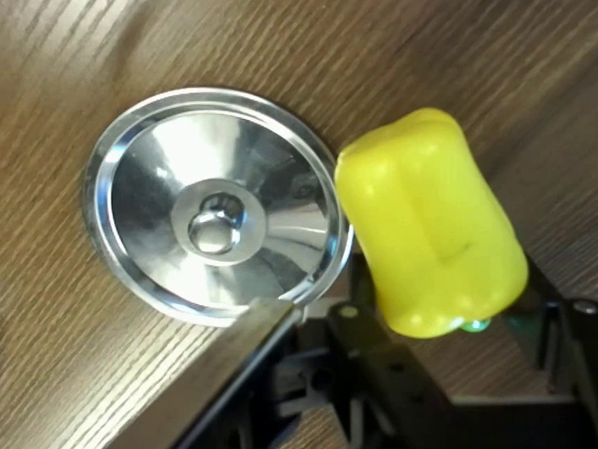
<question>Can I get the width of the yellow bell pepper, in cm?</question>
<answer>It's about 4.3 centimetres across.</answer>
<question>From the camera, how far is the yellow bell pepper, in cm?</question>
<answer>Around 14.6 centimetres.</answer>
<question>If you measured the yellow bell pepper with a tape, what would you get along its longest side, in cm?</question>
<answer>It's about 6.7 centimetres long.</answer>
